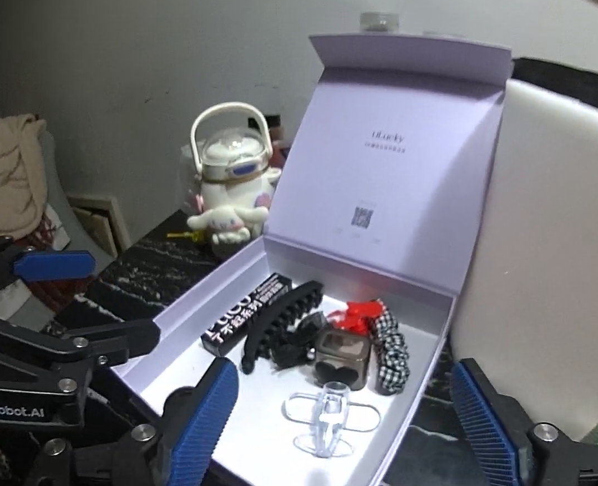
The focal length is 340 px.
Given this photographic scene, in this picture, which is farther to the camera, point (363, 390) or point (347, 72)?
point (347, 72)

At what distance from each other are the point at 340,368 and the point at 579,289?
18.3 centimetres

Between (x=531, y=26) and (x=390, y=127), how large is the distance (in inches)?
12.31

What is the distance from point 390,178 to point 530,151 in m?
0.15

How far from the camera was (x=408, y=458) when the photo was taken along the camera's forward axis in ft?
0.69

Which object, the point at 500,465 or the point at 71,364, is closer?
the point at 500,465

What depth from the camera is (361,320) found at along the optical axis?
0.30m

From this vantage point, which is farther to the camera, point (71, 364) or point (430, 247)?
point (430, 247)

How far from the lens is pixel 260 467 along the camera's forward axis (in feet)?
0.71

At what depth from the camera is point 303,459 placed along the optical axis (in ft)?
0.72

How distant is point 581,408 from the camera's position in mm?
153

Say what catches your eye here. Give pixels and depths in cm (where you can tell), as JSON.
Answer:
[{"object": "clear plastic clip", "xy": [333, 415]}, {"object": "smoky cube", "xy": [341, 351], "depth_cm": 25.4}, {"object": "open lilac box", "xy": [263, 445], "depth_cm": 23.2}]

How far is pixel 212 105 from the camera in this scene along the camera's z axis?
64.2 cm

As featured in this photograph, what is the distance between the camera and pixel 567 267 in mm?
160

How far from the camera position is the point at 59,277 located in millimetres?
183

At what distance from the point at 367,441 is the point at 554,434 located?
199 mm

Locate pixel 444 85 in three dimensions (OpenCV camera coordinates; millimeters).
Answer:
(147, -171, 312)

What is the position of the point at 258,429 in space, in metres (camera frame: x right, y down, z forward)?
(-0.037, 0.147, 0.244)
